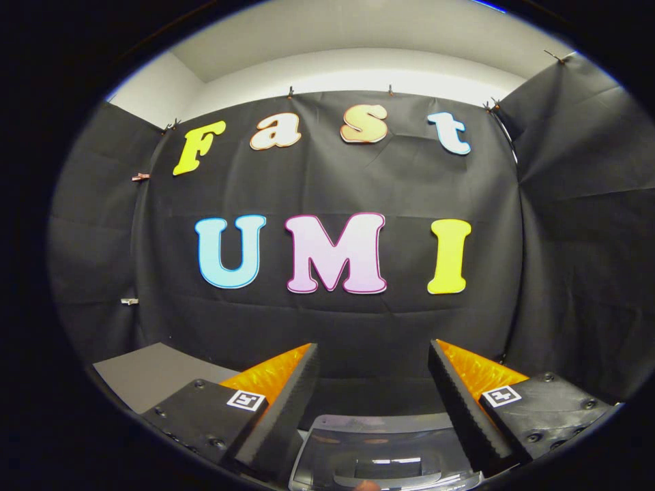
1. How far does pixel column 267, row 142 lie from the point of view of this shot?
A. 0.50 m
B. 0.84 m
B. 0.84 m
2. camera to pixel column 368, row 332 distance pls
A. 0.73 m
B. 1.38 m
A. 0.73 m
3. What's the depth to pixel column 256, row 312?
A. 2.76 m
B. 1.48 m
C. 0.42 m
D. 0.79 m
D. 0.79 m
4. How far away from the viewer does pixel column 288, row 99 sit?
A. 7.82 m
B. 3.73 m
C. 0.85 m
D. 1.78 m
C. 0.85 m
